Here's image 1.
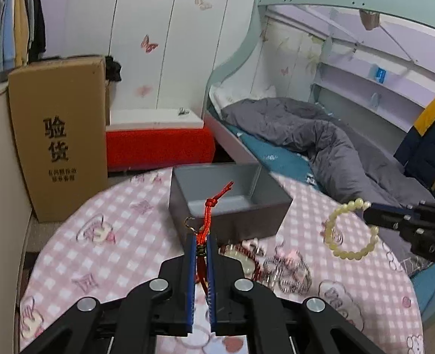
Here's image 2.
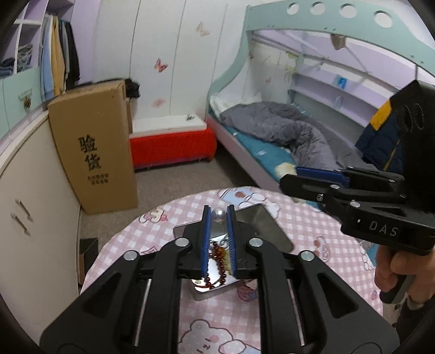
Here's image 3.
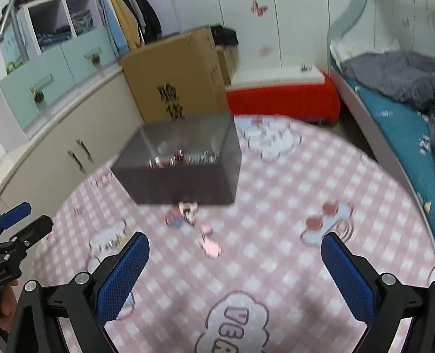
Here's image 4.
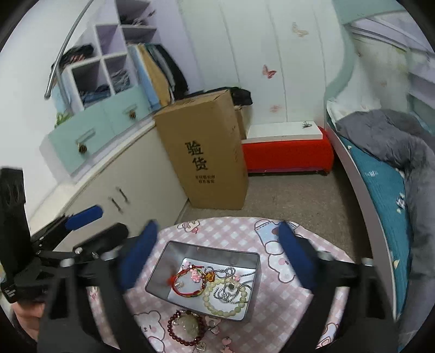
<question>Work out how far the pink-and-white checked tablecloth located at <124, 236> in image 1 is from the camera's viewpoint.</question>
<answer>The camera is 10.8 inches from the pink-and-white checked tablecloth located at <124, 236> in image 1.</answer>
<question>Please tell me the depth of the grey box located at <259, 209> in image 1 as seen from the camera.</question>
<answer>About 10.8 inches from the camera.</answer>
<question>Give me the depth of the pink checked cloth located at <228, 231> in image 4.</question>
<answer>The depth is 12.3 inches.</answer>
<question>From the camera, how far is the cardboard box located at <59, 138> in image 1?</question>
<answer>33.2 inches.</answer>
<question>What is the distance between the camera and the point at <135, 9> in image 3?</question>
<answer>Roughly 39.6 inches.</answer>
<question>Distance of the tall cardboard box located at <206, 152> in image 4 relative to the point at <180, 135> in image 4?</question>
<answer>Around 7.8 inches.</answer>
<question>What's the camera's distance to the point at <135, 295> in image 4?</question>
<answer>That's 9.1 inches.</answer>
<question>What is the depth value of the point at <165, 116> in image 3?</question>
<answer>It's about 45.3 inches away.</answer>
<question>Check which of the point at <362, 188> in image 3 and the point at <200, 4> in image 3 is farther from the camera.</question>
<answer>The point at <200, 4> in image 3, I'd say.</answer>
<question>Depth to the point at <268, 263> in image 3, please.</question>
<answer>That's 7.2 inches.</answer>
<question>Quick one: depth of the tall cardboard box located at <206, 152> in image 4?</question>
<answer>The depth is 40.7 inches.</answer>
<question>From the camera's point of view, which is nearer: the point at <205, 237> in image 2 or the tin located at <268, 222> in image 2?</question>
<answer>The point at <205, 237> in image 2 is the nearer one.</answer>
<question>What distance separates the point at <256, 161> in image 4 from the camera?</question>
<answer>Depth: 54.0 inches.</answer>
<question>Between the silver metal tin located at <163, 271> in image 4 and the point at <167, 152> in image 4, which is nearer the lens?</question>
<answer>The silver metal tin located at <163, 271> in image 4 is closest.</answer>
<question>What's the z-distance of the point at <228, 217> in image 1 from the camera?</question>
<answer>Somewhere near 10.2 inches.</answer>
